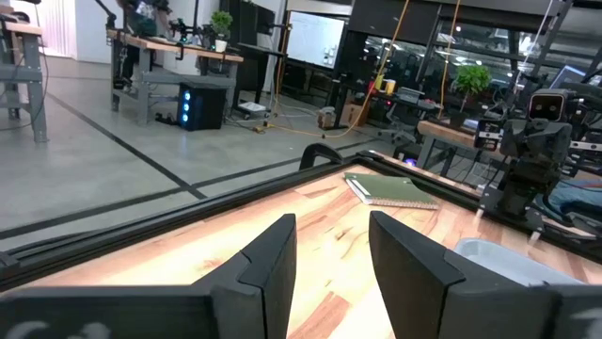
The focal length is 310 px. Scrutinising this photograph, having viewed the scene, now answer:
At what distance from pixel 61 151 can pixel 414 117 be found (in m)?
4.30

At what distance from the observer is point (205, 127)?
11.662ft

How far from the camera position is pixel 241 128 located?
3.94m

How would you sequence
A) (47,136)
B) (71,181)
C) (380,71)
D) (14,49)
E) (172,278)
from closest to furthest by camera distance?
(172,278), (71,181), (14,49), (47,136), (380,71)

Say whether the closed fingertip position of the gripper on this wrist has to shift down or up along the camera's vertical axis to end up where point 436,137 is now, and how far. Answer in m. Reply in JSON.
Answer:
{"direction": "up", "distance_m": 0.250}

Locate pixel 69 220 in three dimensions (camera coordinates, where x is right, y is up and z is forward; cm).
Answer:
(-126.3, -25.7, 162.0)

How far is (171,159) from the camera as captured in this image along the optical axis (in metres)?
2.63

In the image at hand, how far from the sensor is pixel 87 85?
4.23 m

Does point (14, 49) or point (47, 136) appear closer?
point (14, 49)

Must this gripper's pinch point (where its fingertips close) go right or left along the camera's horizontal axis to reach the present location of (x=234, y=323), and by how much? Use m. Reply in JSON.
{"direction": "left", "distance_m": 0.020}

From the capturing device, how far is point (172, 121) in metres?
3.50

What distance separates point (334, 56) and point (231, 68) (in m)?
2.19

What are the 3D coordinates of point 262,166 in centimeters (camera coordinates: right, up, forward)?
(-40.0, 6.6, 295.9)

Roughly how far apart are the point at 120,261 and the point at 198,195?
193.0cm

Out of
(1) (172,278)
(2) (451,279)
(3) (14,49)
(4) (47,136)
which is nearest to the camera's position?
(2) (451,279)

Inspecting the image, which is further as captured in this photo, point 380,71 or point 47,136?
point 380,71

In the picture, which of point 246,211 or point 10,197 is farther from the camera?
point 10,197

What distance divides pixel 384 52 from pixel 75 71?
4869mm

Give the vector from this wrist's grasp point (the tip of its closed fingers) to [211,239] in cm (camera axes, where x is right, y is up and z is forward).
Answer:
(-12.9, -6.6, 28.1)

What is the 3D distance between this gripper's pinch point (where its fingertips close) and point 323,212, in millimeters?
417

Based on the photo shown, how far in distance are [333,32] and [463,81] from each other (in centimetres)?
341.6

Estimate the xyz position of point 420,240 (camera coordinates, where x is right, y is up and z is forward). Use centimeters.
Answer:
(3.1, -1.8, 8.1)

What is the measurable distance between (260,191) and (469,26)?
17.744ft

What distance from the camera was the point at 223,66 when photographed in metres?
3.67

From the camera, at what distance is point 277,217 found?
18.64 inches

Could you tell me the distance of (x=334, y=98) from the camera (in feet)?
17.00

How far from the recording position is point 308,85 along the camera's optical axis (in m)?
5.85
